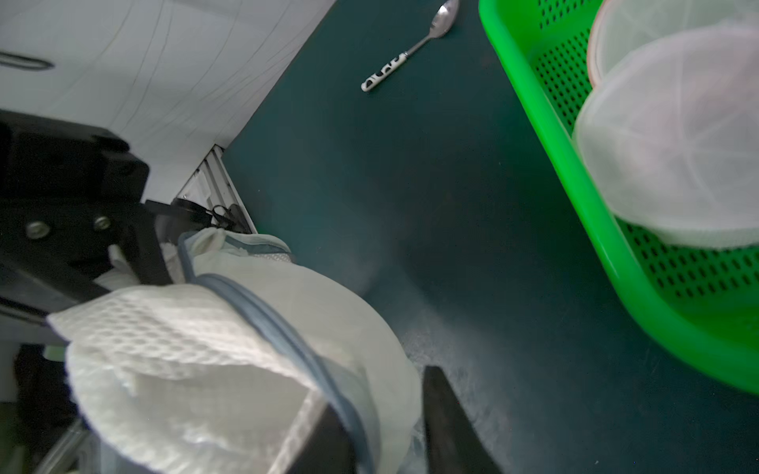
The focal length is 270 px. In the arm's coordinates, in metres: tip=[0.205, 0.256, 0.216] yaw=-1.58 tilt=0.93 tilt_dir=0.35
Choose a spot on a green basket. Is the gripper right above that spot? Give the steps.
Green basket: pixel (689, 292)
Where the gripper would land: (390, 382)
Offset right in the picture ≈ 0.175 m
Offset up in the picture ≈ 0.053 m
Picture right, in the arm's axes = (cos(yaw), sin(yaw)) = (cos(-1.58), sin(-1.58)) = (-0.009, -1.000)
Picture up, in the arm's axes = (-sin(yaw), cos(yaw)) = (1.000, -0.009)
Move = offset right × picture right + offset up × picture up = 0.175 × (-0.009, -1.000) + 0.053 × (1.000, -0.009) = (0.051, -0.175) m
New position = tip + move = (0.205, 0.256) + (0.051, -0.175) = (0.256, 0.081) m
Distance to move = √(0.051² + (-0.175)²) = 0.182 m
Lined up (within 0.02 m)? 0.182 ≥ 0.02, so no
